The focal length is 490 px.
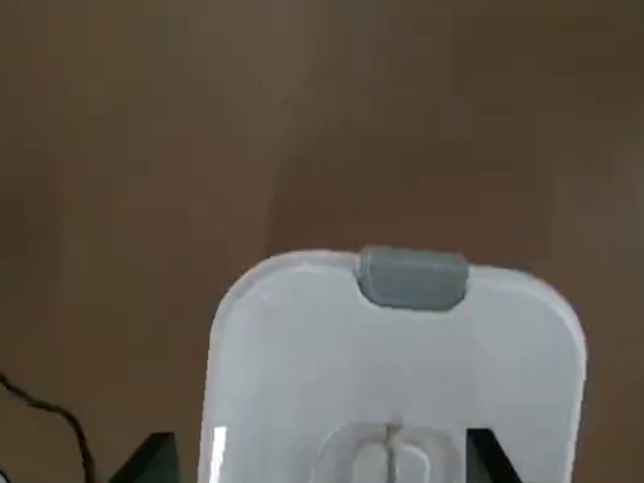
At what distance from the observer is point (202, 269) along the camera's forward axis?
0.45 m

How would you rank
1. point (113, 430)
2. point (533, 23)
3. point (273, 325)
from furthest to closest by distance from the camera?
point (113, 430) → point (533, 23) → point (273, 325)

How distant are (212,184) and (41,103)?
6.29 inches

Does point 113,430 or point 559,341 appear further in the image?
point 113,430

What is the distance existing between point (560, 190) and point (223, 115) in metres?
0.32

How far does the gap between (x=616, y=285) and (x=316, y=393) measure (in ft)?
1.08

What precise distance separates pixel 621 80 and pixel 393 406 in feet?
1.21

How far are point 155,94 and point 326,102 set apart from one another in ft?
0.49

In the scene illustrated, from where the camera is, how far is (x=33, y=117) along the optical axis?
17.40 inches

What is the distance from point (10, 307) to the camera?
1.496ft

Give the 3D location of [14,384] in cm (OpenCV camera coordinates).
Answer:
(-28.2, 13.2, 46.2)

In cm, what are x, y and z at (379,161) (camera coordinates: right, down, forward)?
(5.2, -7.2, 44.4)

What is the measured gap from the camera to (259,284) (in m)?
0.29

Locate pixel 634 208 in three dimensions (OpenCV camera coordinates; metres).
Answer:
(0.296, -0.031, 0.446)

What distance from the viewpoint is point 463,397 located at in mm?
296

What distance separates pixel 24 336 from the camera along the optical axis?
45.8 cm

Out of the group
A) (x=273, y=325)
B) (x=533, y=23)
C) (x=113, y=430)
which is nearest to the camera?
(x=273, y=325)

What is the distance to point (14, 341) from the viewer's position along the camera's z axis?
18.04 inches

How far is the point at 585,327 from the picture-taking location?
455 millimetres

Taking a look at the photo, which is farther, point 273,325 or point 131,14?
point 131,14

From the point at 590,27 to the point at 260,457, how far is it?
1.476ft

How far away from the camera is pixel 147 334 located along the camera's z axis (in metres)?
0.46

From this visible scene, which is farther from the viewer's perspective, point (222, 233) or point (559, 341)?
point (222, 233)
